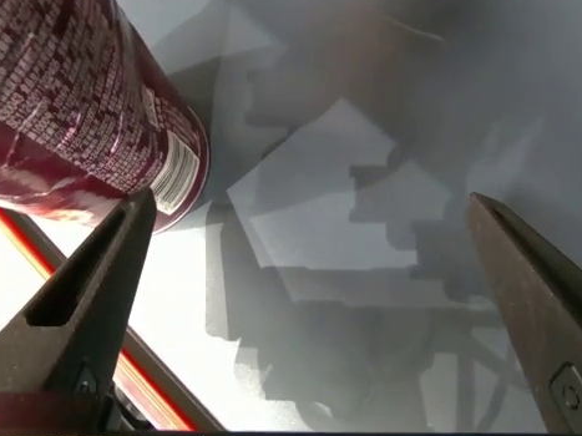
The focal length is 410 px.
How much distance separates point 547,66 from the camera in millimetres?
191

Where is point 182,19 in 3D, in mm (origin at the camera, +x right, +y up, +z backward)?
(-53, 97, -198)

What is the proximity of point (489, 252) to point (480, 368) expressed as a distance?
80mm

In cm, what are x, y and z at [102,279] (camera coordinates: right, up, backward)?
(-4.0, -1.3, -8.5)

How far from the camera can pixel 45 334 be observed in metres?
0.072

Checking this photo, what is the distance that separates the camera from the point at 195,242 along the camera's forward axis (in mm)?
178

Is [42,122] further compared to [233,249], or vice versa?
[233,249]

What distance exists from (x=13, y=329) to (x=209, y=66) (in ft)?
0.497

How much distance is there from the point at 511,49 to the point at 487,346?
0.450 feet

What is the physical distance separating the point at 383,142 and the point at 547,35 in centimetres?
9.7

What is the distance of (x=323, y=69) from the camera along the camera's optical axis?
0.628 feet

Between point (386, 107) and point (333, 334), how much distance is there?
10.4cm

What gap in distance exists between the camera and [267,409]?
0.163m

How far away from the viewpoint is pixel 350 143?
7.27 inches

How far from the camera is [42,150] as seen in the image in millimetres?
92

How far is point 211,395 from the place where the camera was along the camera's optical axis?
0.540 ft

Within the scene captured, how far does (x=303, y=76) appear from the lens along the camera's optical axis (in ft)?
0.626

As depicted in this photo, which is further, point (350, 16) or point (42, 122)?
point (350, 16)

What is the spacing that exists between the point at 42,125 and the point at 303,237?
0.365 ft

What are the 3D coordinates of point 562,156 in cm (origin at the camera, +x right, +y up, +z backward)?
(12.2, 2.8, -18.4)
